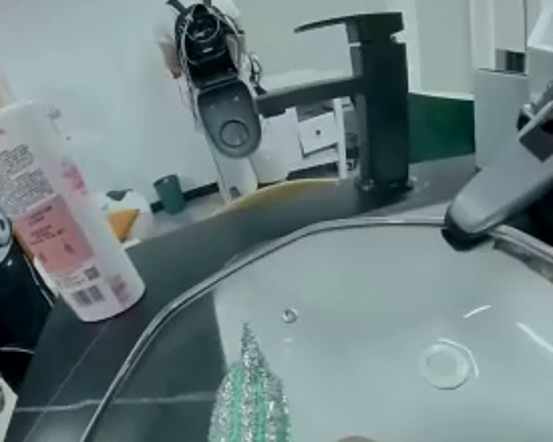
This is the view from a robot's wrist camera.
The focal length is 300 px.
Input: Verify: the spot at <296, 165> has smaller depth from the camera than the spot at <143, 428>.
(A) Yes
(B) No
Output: B
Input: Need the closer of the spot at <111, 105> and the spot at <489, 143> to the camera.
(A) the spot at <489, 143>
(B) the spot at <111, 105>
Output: A
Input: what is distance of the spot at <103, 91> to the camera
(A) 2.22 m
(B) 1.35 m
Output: A
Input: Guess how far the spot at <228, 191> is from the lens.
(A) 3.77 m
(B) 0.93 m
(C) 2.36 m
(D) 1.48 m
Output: C
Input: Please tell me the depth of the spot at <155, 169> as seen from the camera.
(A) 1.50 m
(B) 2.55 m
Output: B
